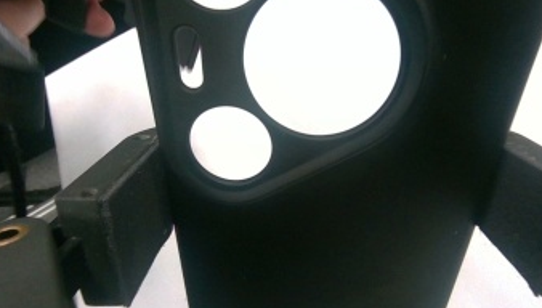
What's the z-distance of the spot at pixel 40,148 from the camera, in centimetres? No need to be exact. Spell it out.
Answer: One hundred twenty-five centimetres
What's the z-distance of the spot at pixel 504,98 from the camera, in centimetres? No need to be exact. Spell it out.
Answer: Seven centimetres
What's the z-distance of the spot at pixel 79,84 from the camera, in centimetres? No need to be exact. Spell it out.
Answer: Forty-one centimetres
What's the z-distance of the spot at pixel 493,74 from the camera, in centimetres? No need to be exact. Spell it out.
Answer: Seven centimetres
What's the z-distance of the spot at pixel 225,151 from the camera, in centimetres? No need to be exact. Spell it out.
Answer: Twenty-eight centimetres
